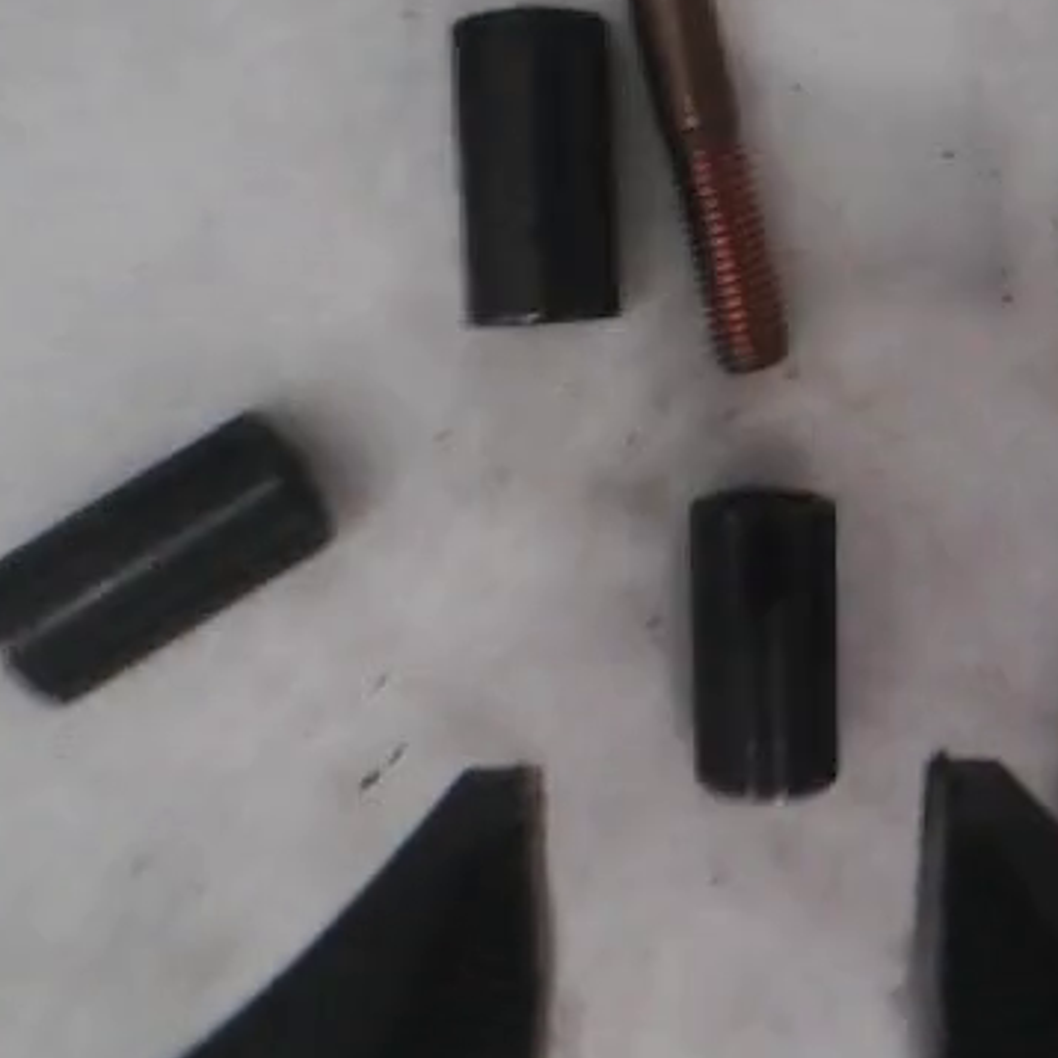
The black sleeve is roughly 17 mm across.
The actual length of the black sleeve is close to 37 mm.
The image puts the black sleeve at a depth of 171 mm.
